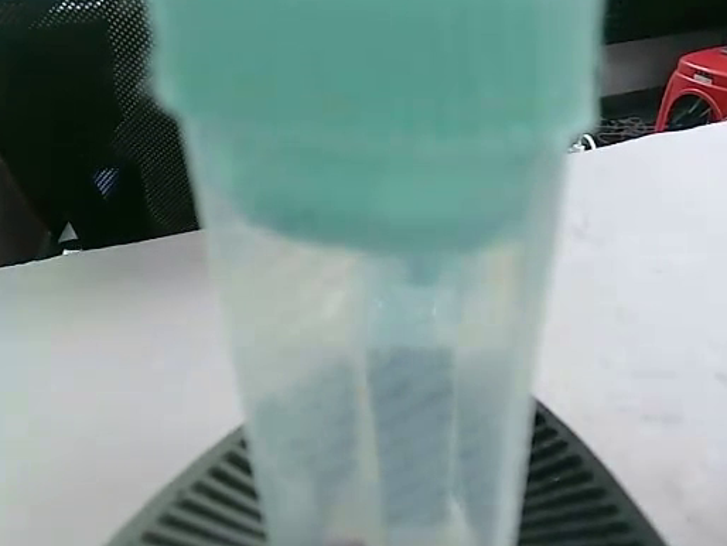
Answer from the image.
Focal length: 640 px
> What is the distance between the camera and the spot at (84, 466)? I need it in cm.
Roughly 30.7 cm
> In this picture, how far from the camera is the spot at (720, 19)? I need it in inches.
Roughly 78.3 in
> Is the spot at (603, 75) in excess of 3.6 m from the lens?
No
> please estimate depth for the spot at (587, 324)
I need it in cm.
Roughly 31.9 cm
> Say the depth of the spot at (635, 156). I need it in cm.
Roughly 45.2 cm
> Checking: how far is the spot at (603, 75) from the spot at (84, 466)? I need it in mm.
Roughly 2194 mm
